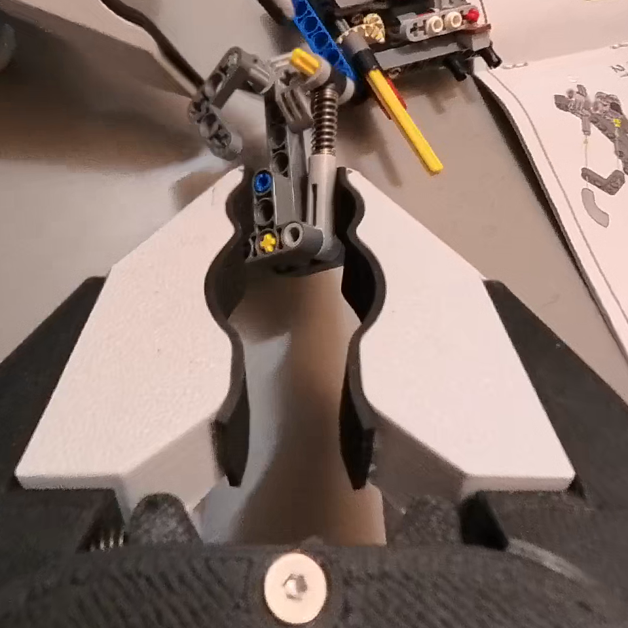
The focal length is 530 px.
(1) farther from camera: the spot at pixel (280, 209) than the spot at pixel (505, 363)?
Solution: yes
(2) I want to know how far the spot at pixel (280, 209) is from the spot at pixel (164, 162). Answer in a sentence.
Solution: It's about 5.5 centimeters.
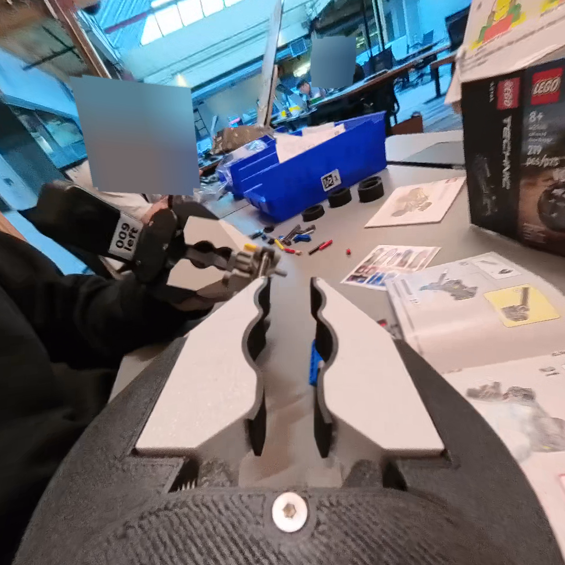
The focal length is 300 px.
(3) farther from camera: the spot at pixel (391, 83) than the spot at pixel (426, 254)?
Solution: yes
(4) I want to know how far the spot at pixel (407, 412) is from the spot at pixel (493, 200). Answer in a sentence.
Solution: It's about 30.0 centimeters.
